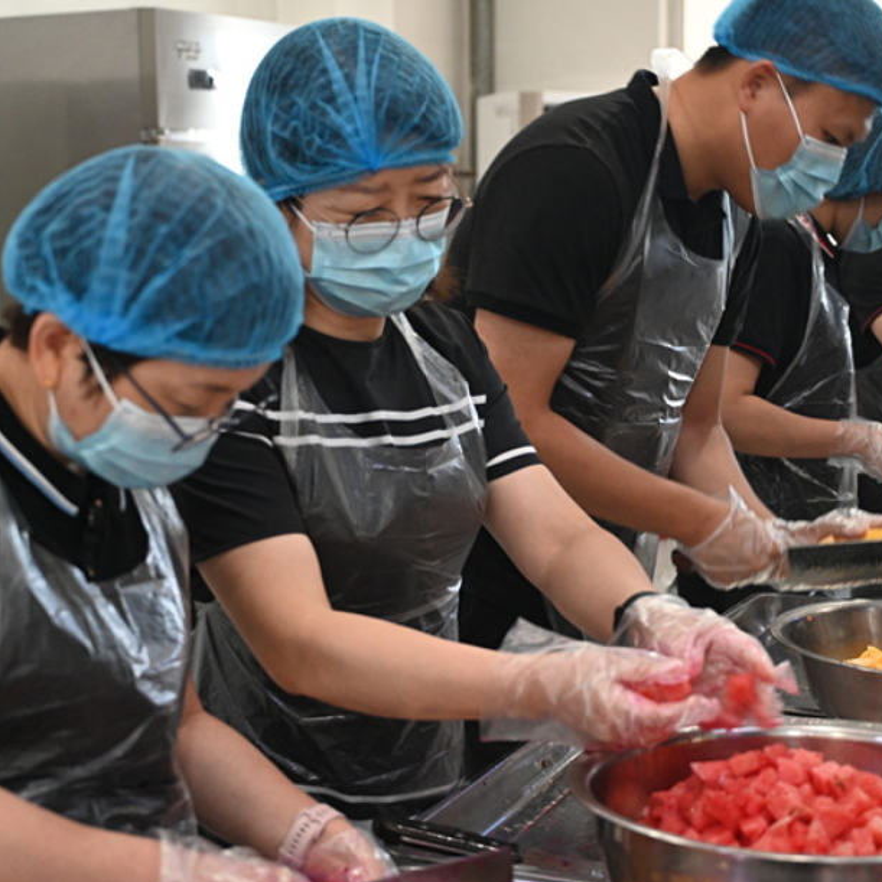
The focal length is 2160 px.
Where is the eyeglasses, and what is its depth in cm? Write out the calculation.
Pixel: (390, 223)
Edge pixels: (313, 233), (472, 204)
Apparent size = sqrt((472 - 313)^2 + (233 - 204)^2) = 162 px
True size: about 15.3 cm
Depth = focal length * true size / apparent size = 2160 * 15.3 / 162 = 204.0 cm
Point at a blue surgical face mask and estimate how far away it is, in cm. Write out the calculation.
Pixel: (133, 442)
Edge pixels: (48, 425), (207, 456)
Apparent size = sqrt((207 - 48)^2 + (456 - 425)^2) = 162 px
True size: about 12.7 cm
Depth = focal length * true size / apparent size = 2160 * 12.7 / 162 = 169.3 cm
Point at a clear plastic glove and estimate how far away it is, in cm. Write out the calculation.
Pixel: (586, 693)
Edge pixels: (491, 684), (719, 708)
Apparent size = sqrt((719 - 491)^2 + (708 - 684)^2) = 229 px
True size: about 19.3 cm
Depth = focal length * true size / apparent size = 2160 * 19.3 / 229 = 182.0 cm
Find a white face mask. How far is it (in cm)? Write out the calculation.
Pixel: (794, 173)
Edge pixels: (774, 220), (809, 136)
Apparent size = sqrt((809 - 774)^2 + (220 - 136)^2) = 91 px
True size: about 10.4 cm
Depth = focal length * true size / apparent size = 2160 * 10.4 / 91 = 246.9 cm
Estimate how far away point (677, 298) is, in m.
2.615
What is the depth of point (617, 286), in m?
2.563
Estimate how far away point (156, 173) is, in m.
1.635
